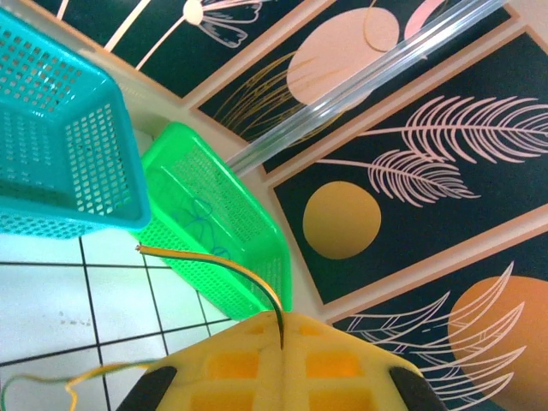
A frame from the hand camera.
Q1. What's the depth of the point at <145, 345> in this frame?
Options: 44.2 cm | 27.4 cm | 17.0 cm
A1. 44.2 cm

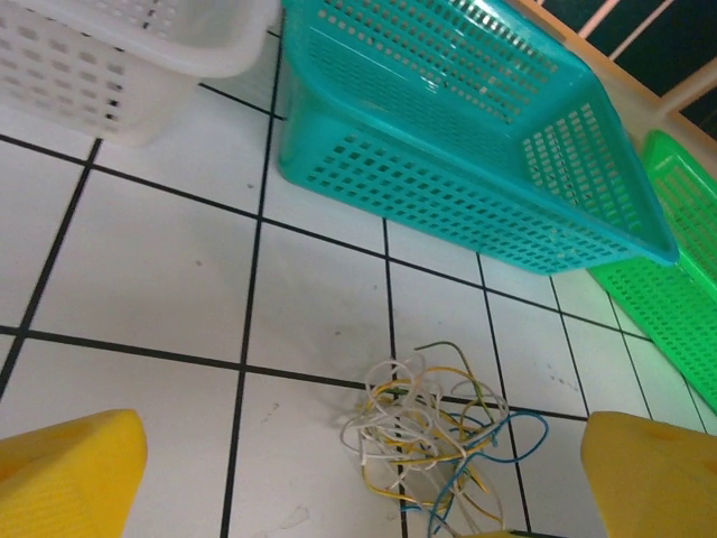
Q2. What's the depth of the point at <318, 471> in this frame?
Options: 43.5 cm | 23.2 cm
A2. 23.2 cm

